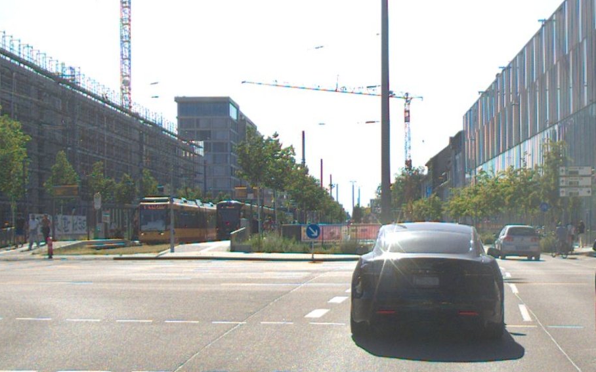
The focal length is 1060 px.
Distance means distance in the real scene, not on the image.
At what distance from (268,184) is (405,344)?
51457mm

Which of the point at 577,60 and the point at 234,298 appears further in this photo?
the point at 577,60

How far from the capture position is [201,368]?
10874 millimetres

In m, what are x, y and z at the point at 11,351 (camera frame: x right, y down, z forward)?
(-3.21, 1.79, 12.29)

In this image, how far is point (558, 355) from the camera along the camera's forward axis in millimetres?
11727

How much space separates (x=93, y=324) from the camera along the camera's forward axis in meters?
15.3

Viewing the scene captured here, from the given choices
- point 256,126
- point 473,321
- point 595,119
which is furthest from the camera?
point 595,119

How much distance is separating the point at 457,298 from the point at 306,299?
7.65m

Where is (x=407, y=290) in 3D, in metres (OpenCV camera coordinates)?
(1.30, 1.18, 12.47)

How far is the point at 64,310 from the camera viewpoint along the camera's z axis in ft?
56.8

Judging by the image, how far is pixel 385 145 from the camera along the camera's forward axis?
48.2m

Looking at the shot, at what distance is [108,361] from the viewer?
1142 cm

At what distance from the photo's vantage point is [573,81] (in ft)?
247

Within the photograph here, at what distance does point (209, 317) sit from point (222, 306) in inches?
75.3

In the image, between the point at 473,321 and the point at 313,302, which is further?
the point at 313,302

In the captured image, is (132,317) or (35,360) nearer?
(35,360)

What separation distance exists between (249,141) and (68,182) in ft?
81.6

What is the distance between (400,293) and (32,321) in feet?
19.3

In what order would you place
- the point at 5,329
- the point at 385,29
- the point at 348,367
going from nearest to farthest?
1. the point at 348,367
2. the point at 5,329
3. the point at 385,29

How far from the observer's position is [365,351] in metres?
12.2

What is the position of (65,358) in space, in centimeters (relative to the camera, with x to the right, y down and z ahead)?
(-249, 178, 1173)

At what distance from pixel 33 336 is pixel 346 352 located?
4169mm

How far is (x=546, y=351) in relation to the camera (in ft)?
39.7
